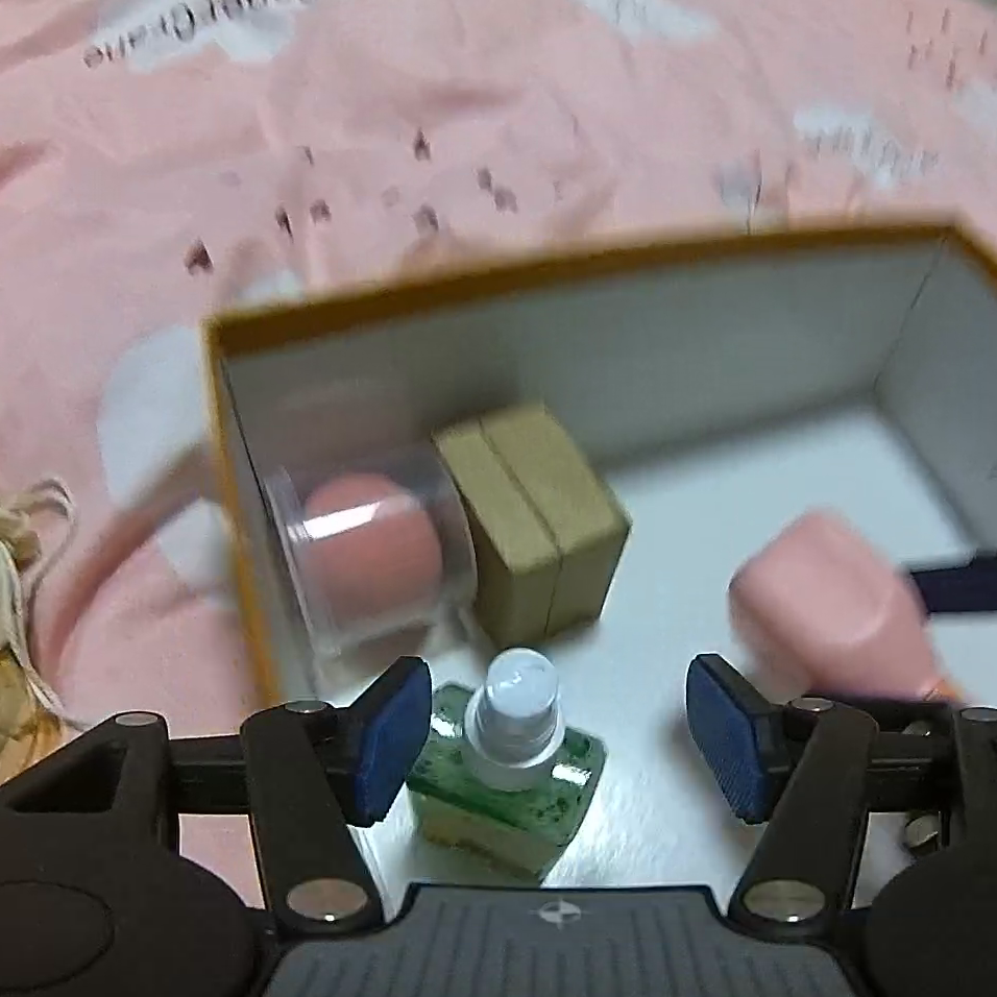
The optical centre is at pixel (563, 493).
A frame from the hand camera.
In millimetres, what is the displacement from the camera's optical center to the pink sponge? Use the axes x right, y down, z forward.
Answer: (-59, 17, 240)
